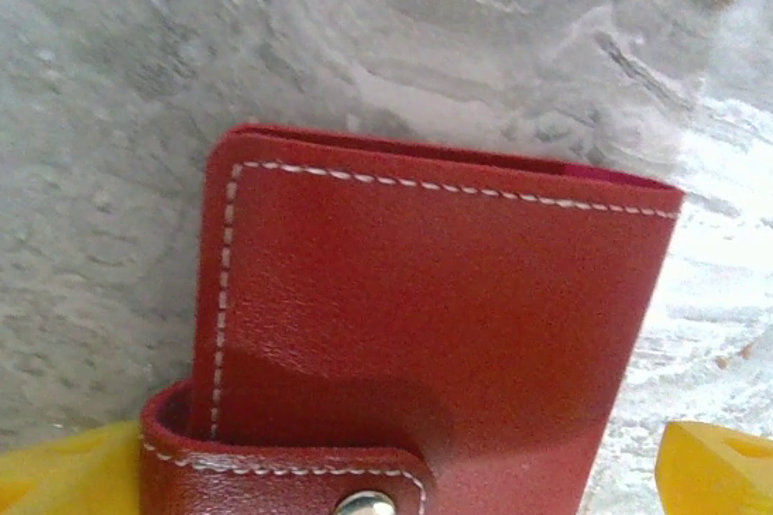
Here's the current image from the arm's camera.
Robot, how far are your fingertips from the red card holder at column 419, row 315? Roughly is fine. ~0.03 m
